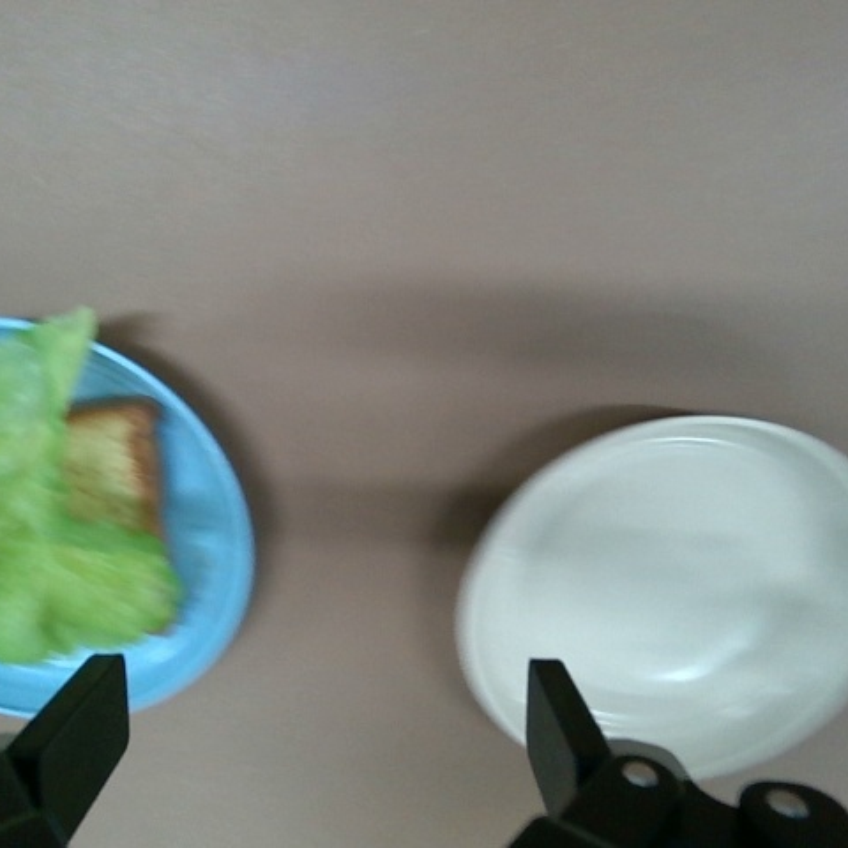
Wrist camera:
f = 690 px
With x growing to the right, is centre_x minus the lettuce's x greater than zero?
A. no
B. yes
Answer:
B. yes
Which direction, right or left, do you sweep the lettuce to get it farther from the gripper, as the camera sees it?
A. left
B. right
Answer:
A. left
